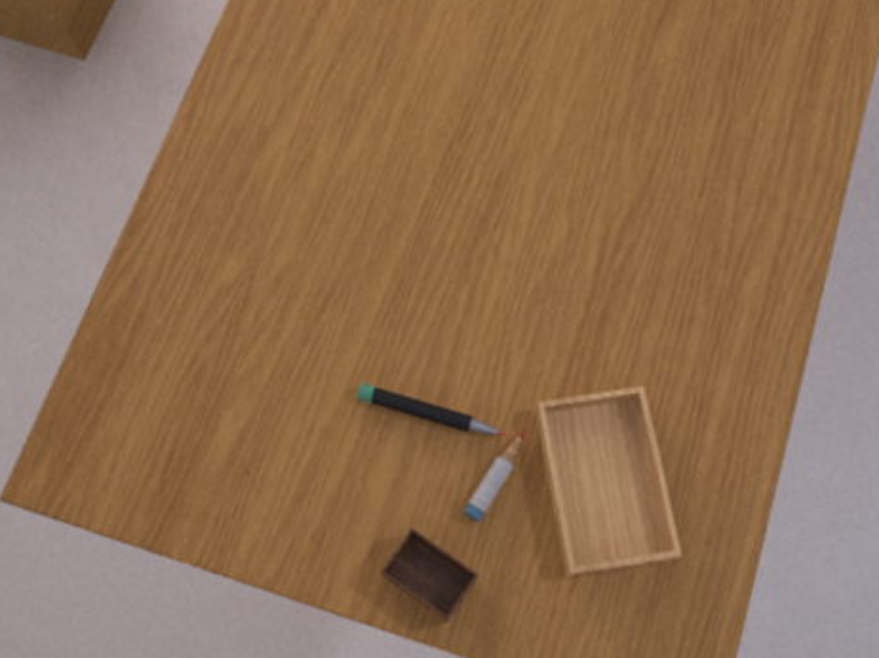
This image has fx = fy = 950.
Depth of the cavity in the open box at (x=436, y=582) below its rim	3.3 centimeters
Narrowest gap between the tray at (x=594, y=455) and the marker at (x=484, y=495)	1.3 centimeters
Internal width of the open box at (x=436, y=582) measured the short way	4.1 centimeters
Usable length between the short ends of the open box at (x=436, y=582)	6.5 centimeters
